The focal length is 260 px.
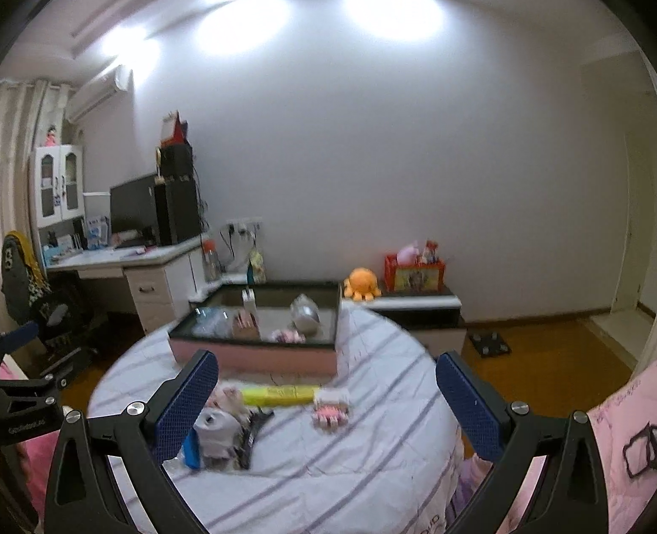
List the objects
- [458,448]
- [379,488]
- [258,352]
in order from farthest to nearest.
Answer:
[258,352] → [458,448] → [379,488]

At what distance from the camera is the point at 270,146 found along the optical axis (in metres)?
1.369

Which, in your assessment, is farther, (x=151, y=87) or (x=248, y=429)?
(x=151, y=87)

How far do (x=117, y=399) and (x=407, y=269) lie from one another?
130.1cm

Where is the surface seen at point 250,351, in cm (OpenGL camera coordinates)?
(-11.1, -11.9, -34.5)

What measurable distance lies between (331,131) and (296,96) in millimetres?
305

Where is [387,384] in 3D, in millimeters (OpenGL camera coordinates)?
(79, -156, -318)

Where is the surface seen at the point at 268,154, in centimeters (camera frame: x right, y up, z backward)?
(-34.1, 65.2, -138.4)

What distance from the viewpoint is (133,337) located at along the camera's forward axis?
61.72 inches

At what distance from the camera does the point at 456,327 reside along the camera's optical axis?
120.0 centimetres

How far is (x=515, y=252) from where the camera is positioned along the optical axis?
4.760 ft

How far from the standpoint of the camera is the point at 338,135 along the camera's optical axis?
133.6 cm

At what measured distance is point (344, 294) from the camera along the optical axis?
1.327 metres

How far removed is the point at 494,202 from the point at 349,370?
1.550 meters

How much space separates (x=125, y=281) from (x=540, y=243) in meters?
3.287

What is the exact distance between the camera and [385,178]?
54.75 inches

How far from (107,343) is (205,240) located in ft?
4.148

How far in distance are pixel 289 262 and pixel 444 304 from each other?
910mm

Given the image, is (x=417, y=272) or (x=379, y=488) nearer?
(x=379, y=488)

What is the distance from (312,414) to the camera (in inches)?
10.78

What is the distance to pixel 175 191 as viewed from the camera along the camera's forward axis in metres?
1.199

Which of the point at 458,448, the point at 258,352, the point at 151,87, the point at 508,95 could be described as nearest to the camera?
the point at 458,448
